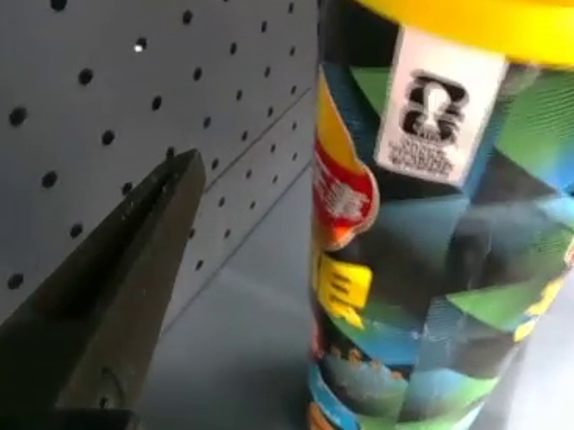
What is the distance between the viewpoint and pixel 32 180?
158mm

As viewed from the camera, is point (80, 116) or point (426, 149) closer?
point (426, 149)

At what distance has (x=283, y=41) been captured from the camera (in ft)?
0.831

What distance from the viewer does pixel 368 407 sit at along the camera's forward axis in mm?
153

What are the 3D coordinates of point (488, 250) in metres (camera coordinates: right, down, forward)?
(0.040, 0.007, 0.097)

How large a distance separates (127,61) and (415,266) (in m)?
0.119

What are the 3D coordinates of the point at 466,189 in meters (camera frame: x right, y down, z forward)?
(0.032, -0.004, 0.088)

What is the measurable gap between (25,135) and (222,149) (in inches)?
4.02

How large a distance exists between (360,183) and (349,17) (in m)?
0.032

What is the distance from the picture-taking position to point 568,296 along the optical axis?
0.854ft

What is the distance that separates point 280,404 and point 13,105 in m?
0.152

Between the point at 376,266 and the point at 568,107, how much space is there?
5.3 cm

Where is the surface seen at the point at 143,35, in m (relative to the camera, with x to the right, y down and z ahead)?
(-0.046, -0.059, 0.173)

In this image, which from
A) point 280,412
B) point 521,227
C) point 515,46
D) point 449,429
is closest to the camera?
point 515,46

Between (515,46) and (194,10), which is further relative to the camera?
(194,10)

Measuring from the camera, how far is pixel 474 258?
0.099 metres

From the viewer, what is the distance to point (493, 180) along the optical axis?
85 millimetres

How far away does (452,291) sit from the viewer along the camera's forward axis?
0.353 feet

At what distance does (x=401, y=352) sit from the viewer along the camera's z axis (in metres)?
0.128

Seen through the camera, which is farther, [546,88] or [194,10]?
[194,10]

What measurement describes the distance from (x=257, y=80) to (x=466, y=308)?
16.9 centimetres

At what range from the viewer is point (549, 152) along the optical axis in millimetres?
80

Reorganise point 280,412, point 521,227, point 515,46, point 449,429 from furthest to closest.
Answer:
point 280,412
point 449,429
point 521,227
point 515,46
